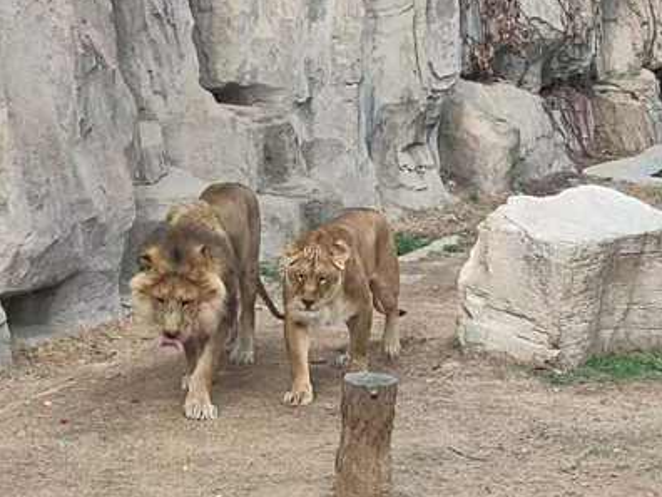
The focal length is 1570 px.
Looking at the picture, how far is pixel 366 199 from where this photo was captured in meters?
12.6

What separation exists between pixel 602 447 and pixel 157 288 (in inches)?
78.0

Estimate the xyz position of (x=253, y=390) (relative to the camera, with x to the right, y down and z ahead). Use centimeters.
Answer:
(-37, 67, 741)

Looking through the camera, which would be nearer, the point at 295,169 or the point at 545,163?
the point at 295,169

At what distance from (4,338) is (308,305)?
1679 mm

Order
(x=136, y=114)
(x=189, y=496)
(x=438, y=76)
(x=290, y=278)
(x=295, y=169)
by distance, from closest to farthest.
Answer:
(x=189, y=496) → (x=290, y=278) → (x=136, y=114) → (x=295, y=169) → (x=438, y=76)

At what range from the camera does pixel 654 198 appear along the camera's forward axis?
573 inches

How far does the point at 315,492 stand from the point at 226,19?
6.08m

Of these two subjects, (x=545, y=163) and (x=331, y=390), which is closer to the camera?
(x=331, y=390)

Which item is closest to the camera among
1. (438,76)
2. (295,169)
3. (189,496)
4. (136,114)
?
(189,496)

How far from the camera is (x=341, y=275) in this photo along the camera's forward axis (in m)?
7.07

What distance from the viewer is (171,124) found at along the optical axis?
1038cm

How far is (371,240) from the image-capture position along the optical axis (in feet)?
25.4

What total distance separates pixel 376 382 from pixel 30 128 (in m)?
3.40

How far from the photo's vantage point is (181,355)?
808 centimetres

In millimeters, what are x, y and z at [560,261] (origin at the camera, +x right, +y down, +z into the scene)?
(1112, 65, 7554)

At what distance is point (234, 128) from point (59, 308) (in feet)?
8.79

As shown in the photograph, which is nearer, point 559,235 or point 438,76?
point 559,235

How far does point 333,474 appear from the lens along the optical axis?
594cm

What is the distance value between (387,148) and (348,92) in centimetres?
122

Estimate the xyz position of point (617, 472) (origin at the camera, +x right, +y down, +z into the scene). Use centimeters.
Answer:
(112, 88, 611)

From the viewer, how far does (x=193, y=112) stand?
1051 centimetres

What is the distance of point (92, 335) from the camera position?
8469 millimetres
